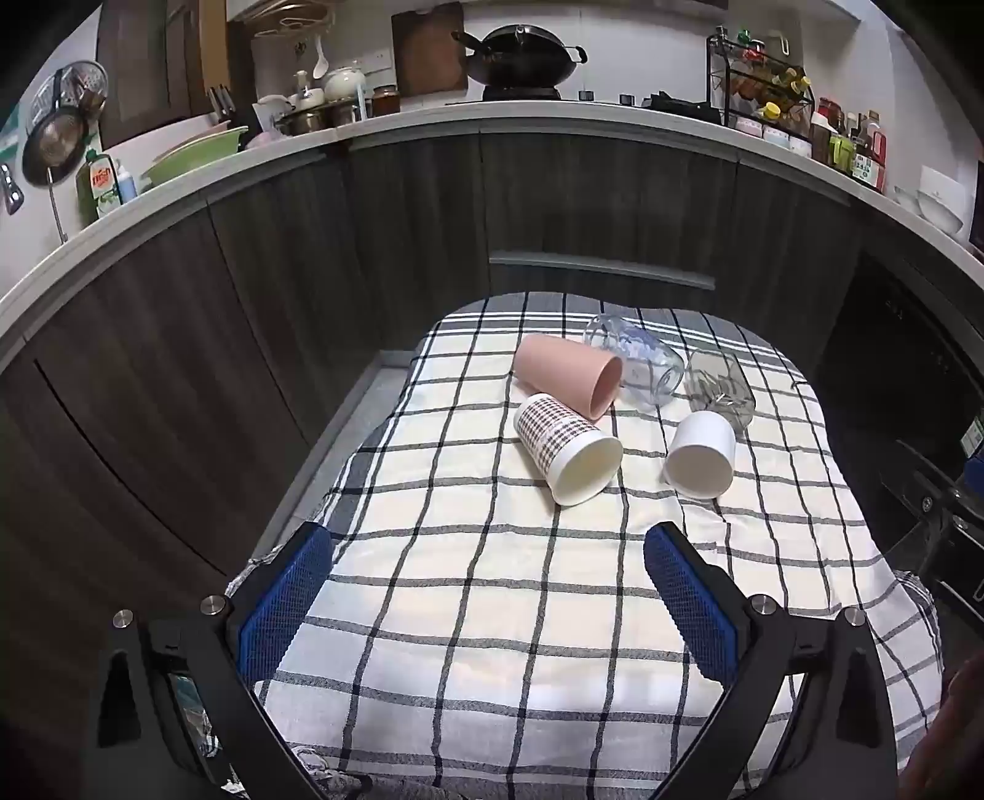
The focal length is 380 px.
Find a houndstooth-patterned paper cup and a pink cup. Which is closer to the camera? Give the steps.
Houndstooth-patterned paper cup: pixel (563, 445), depth ≈ 29.7 cm
Pink cup: pixel (566, 375), depth ≈ 37.3 cm
Comparison: 29.7 < 37.3
Closer: houndstooth-patterned paper cup
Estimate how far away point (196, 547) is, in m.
0.525
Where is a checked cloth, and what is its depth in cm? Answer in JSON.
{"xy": [492, 584], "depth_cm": 27.5}
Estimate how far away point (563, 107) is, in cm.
57.0
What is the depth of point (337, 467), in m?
0.951
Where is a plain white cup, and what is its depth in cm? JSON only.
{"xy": [702, 455], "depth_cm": 28.7}
